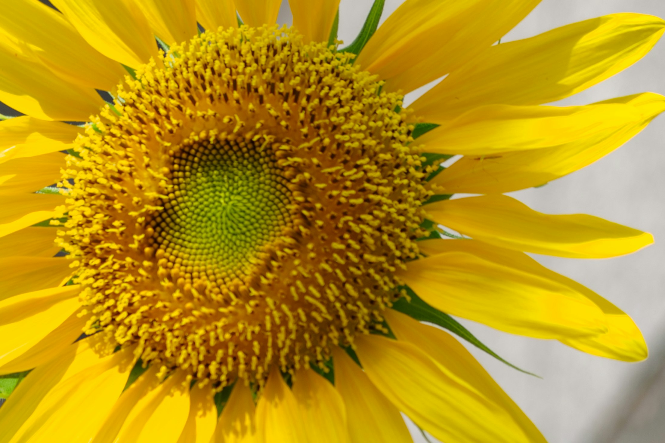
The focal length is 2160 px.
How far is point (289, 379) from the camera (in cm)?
38.3
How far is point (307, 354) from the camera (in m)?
0.380
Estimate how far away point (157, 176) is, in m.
0.393
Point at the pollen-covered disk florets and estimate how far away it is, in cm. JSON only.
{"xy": [244, 207], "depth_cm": 39.6}
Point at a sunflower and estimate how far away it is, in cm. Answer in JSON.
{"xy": [230, 208], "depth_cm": 39.7}
